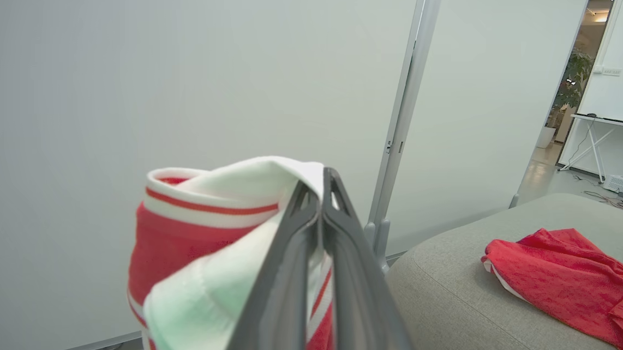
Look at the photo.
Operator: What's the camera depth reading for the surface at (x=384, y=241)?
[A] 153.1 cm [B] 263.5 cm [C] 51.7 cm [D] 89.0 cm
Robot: D
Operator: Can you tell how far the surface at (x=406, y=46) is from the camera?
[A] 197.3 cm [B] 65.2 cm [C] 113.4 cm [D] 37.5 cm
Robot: B
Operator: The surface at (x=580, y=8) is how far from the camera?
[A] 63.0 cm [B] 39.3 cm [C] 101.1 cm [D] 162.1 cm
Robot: C
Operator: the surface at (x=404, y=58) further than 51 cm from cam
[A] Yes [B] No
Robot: A
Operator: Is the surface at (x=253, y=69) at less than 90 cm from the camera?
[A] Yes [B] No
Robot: A
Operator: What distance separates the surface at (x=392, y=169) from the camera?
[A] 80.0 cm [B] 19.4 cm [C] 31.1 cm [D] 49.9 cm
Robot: A
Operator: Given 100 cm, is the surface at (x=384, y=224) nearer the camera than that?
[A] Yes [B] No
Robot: A
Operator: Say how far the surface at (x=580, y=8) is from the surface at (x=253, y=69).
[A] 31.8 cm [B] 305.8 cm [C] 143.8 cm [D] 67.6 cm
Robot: C
